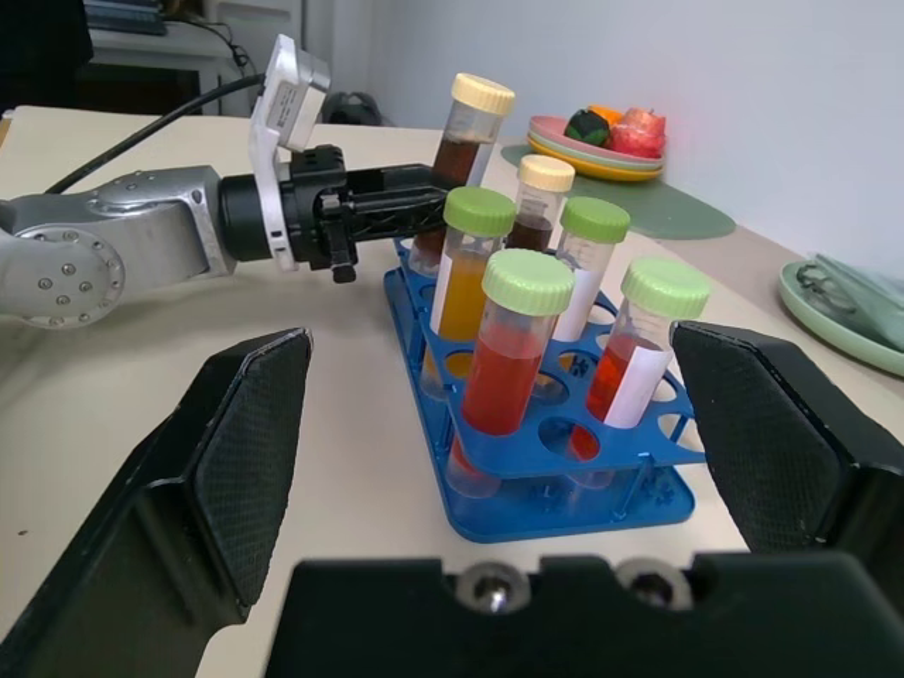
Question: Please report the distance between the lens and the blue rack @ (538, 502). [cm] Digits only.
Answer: 25.5

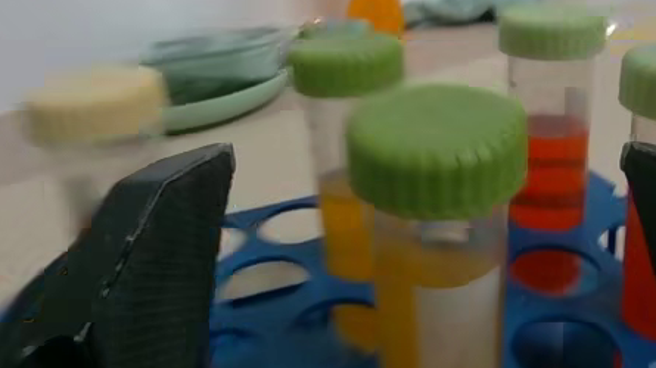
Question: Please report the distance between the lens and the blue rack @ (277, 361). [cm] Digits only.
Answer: 14.8

